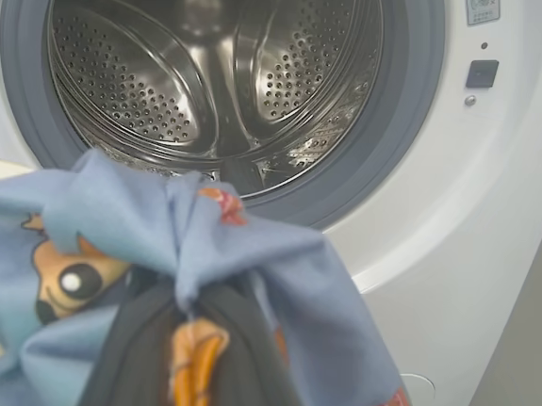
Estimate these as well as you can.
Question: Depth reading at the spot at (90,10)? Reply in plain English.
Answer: It's roughly 23 inches from the lens.

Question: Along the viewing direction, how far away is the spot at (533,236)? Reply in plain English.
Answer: About 19 inches from the camera.

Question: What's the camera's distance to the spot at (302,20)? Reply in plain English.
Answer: Roughly 26 inches.

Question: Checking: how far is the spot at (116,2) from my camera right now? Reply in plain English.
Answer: Roughly 23 inches.

